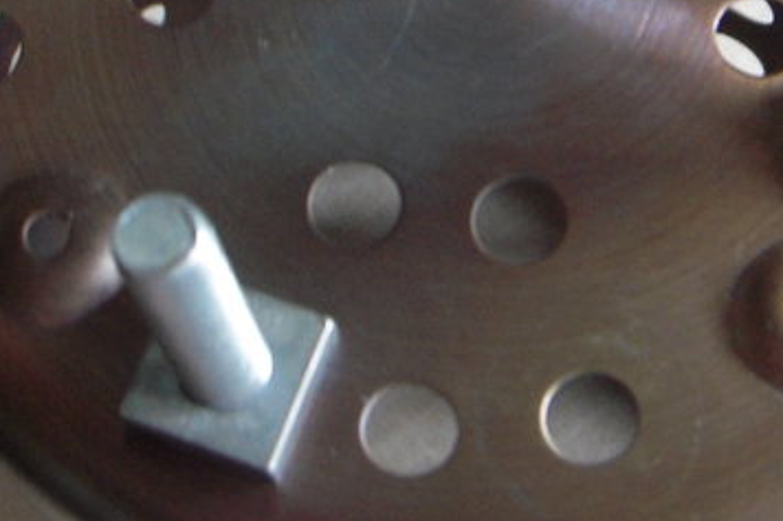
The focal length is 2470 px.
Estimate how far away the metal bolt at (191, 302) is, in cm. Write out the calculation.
Edge pixels: (141, 195), (243, 409)
Real size: about 1.7 cm
Size in pixels = sqrt((243 - 141)^2 + (409 - 195)^2) = 237 px
Depth = focal length * real size / size in pixels = 2470 * 1.7 / 237 = 17.7 cm
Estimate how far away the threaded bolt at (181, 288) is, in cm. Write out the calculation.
Edge pixels: (141, 196), (243, 409)
Real size: about 1.7 cm
Size in pixels = sqrt((243 - 141)^2 + (409 - 196)^2) = 236 px
Depth = focal length * real size / size in pixels = 2470 * 1.7 / 236 = 17.8 cm
